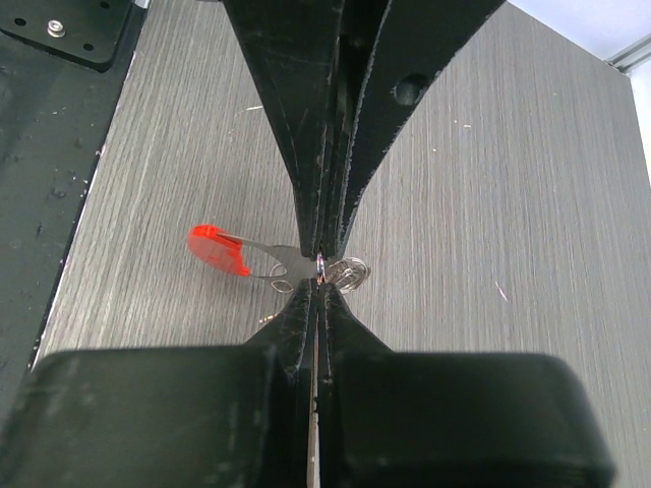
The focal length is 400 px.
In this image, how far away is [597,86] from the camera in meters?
0.601

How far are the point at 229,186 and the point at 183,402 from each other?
286mm

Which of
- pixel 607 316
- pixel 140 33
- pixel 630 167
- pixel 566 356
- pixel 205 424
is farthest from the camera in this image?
pixel 630 167

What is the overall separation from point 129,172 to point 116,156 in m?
0.014

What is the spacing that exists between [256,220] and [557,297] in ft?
1.131

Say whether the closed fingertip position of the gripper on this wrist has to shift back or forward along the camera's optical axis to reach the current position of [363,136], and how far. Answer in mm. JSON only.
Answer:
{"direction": "back", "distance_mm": 47}

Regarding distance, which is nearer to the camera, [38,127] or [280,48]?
[280,48]

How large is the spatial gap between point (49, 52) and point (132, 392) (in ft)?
1.078

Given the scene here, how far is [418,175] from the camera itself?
393 millimetres

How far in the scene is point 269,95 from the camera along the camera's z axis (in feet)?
0.297

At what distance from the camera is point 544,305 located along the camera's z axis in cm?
42.5

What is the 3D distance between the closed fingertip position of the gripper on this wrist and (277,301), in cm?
15.3

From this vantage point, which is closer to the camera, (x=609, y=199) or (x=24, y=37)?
(x=24, y=37)

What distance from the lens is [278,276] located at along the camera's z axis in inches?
11.37

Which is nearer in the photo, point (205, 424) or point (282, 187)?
point (205, 424)

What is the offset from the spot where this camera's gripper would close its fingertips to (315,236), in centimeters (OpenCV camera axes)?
(-0.1, -2.0, -1.0)

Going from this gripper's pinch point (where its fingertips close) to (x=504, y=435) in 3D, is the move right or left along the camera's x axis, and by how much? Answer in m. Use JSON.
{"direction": "right", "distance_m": 0.016}

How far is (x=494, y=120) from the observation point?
0.471 meters

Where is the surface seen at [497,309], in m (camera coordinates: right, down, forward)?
(0.169, 0.065, 0.393)

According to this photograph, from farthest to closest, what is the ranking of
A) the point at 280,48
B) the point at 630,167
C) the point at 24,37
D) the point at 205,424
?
the point at 630,167, the point at 24,37, the point at 280,48, the point at 205,424

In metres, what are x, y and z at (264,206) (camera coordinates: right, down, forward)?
(-0.049, -0.029, 0.313)

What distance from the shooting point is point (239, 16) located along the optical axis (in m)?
0.071

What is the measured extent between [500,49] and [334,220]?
50.7 cm

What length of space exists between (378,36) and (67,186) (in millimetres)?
252

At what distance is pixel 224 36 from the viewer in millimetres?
337

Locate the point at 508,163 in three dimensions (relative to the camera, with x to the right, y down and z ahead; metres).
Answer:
(0.210, -0.093, 0.460)

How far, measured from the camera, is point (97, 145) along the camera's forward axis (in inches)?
10.62
